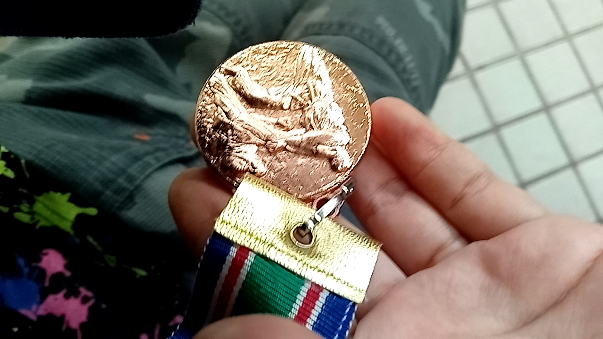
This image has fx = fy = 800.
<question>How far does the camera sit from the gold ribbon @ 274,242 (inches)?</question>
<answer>The gold ribbon @ 274,242 sits about 6.8 in away.</answer>
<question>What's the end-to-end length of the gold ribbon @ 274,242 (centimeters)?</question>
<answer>Looks like 3.5 cm.</answer>
